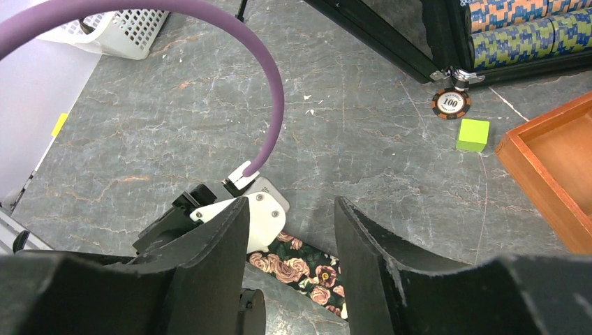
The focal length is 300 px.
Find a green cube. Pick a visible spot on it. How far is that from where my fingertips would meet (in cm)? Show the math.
Where the fingertips would meet: at (291, 202), depth: about 15.0 cm
Green cube: at (473, 132), depth: about 30.1 cm
Forward = object depth - fingertip depth = 30.1 - 15.0 = 15.1 cm
Right of the fingertips: about 18.2 cm
Down from the fingertips: about -5.2 cm
Straight-line distance = sqrt(forward^2 + right^2 + down^2) = sqrt(15.1^2 + 18.2^2 + (-5.2)^2) = 24.2 cm
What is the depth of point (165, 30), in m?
0.580
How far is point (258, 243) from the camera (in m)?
0.248
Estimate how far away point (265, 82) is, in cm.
44.9
